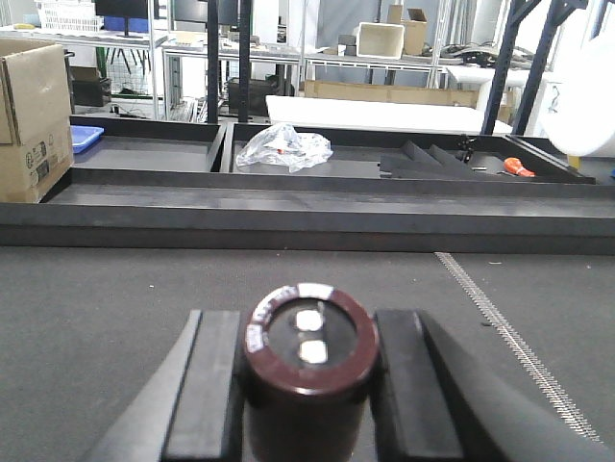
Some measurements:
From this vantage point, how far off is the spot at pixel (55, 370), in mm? 532 millimeters
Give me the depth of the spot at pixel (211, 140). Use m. 1.718 meters
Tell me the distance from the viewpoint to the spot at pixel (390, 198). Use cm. 106.5 centimeters
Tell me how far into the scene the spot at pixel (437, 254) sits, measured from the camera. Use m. 0.857 meters
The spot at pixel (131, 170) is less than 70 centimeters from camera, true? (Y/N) N
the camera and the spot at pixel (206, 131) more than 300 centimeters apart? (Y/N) N
